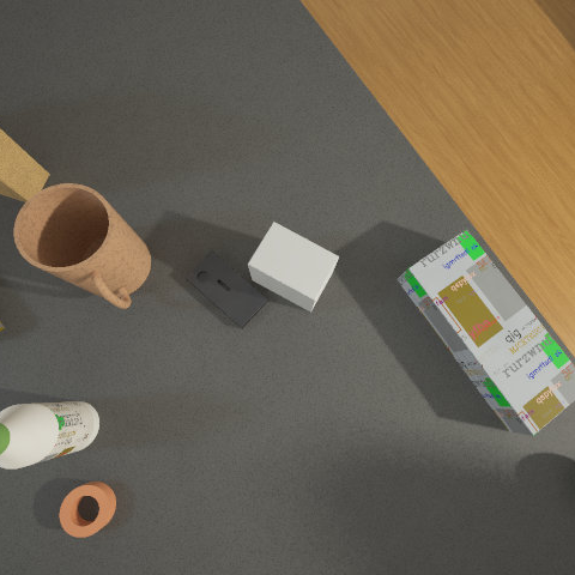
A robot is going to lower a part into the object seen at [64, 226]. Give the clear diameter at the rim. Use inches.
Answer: 4
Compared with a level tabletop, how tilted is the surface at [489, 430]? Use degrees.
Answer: 0
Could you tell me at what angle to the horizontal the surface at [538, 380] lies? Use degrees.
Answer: 0
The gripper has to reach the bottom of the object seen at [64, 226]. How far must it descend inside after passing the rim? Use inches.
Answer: 5
